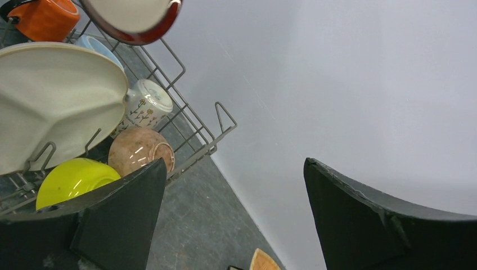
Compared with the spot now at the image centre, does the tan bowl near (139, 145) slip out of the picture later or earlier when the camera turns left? later
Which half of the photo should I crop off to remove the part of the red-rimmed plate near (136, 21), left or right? left
